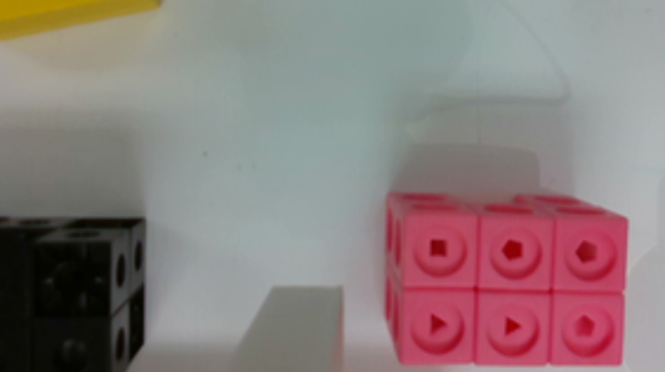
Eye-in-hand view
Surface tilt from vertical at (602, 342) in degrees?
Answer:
72
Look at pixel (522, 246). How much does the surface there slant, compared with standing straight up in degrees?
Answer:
77
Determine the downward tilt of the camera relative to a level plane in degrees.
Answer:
83
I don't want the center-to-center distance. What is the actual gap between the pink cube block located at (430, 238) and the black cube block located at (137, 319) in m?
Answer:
0.071
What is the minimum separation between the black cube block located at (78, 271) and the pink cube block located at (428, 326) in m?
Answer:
0.069
